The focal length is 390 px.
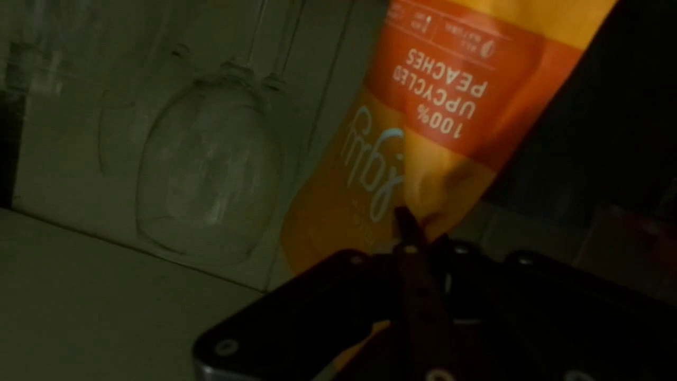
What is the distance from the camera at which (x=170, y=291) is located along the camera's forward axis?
1.015ft

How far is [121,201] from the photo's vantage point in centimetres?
33.5

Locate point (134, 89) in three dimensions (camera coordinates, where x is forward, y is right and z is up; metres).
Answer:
(0.309, -0.164, 0.082)

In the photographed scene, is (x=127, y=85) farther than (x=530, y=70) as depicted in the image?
Yes

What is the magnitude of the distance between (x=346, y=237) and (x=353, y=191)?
23 mm

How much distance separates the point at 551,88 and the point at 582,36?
1.9 centimetres

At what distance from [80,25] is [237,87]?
7.25 inches

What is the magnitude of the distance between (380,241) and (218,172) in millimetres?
94

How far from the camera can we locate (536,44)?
13.7 centimetres

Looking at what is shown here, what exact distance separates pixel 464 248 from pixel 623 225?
0.239m

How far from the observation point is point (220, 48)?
0.297 m

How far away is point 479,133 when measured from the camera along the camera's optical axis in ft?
0.491

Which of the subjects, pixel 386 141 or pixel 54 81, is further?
pixel 54 81

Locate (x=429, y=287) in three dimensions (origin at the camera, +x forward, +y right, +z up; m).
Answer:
(0.099, 0.023, -0.025)

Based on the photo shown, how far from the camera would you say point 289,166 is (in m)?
0.320

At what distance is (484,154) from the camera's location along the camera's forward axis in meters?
0.151

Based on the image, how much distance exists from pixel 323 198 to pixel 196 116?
0.078m

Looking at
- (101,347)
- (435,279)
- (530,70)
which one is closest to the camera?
(435,279)

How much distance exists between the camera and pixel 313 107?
31.2 centimetres

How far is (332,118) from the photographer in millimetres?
312

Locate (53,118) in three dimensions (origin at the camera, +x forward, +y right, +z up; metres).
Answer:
(0.321, -0.237, 0.061)

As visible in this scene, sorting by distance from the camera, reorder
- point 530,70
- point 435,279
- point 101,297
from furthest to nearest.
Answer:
point 101,297, point 530,70, point 435,279

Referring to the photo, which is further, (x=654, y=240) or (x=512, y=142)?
(x=654, y=240)
